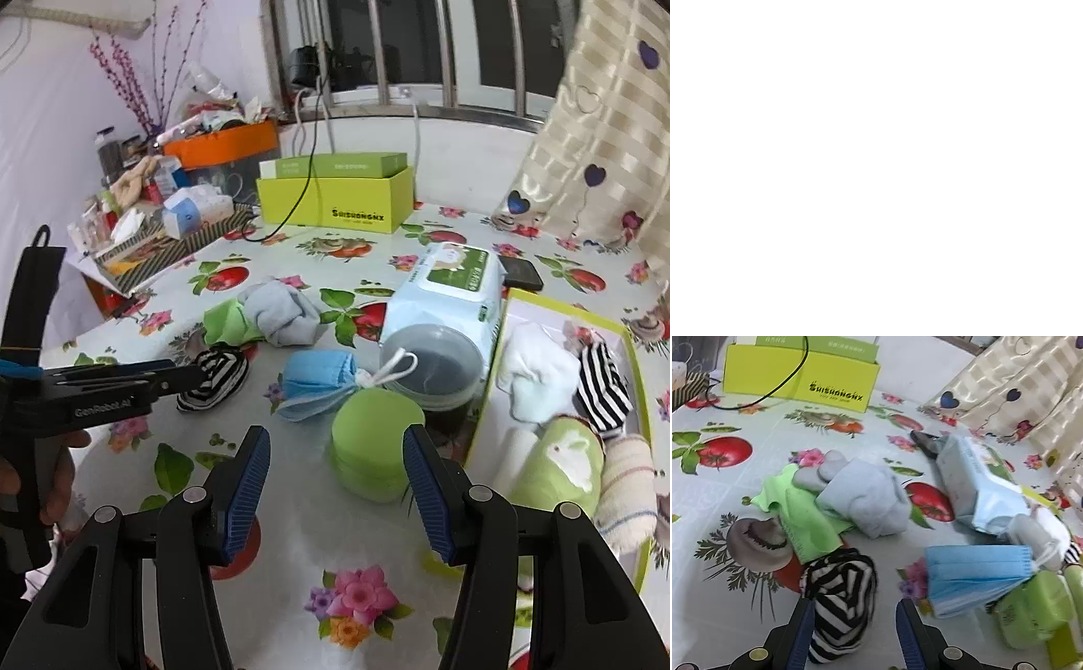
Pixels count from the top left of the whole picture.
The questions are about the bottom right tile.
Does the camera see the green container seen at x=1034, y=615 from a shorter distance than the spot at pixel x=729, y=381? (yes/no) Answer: Yes
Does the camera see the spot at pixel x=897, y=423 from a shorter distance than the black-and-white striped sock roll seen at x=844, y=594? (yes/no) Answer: No
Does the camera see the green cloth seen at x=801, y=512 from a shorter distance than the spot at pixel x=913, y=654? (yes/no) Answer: No
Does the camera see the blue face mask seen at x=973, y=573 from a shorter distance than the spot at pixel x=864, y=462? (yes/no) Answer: Yes
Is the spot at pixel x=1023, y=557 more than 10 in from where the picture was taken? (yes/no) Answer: No
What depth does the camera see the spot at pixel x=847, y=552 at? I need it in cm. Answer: Maybe 16.2 cm.
